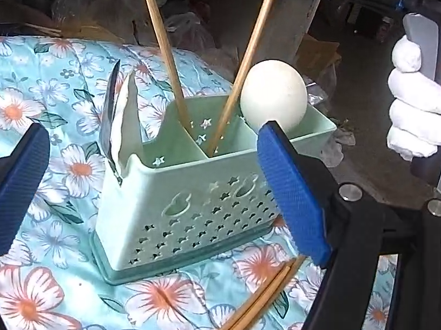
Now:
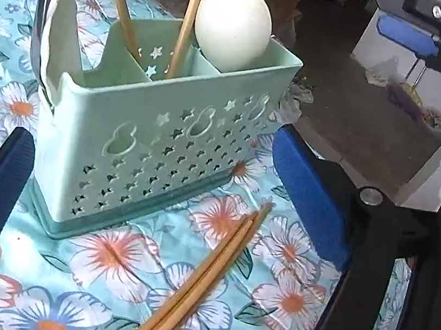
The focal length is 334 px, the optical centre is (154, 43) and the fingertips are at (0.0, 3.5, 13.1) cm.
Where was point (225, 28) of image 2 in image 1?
[267, 102]
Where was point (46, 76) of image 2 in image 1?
[118, 158]
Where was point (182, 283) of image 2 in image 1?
[224, 322]
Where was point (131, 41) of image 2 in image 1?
[184, 115]
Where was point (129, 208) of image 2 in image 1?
[178, 258]
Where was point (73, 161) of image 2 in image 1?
[136, 223]
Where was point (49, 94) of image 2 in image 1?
[119, 170]
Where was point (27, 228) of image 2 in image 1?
[87, 275]
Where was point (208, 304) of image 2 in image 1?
out of view
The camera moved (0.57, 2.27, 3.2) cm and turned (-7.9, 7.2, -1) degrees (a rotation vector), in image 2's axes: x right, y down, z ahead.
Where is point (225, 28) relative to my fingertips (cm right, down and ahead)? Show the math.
Same point in image 1: (267, 102)
Lens distortion: too large to triangulate
Depth ≈ 21.8 cm
Right of the camera = (x - centre x) × depth / focal length = (225 - 154) × 21.8 / 334 = 4.6 cm
Down from the camera = (y - centre y) × depth / focal length = (28 - 43) × 21.8 / 334 = -1.0 cm
Offset = (right, down, depth) - fingertips = (4.6, -1.0, 21.8) - (0.0, 3.5, 13.1) = (4.6, -4.5, 8.7) cm
Would closing now pinch that exact spot? no
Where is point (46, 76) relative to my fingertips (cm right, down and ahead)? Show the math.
Same point in image 1: (118, 158)
Lens distortion: too large to triangulate
Depth ≈ 14.8 cm
Right of the camera ≈ -5.0 cm
Down from the camera ≈ 1.5 cm
Offset = (right, down, depth) - fingertips = (-5.0, 1.5, 14.8) - (0.0, 3.5, 13.1) = (-5.0, -2.0, 1.7) cm
Would closing now pinch that exact spot? no
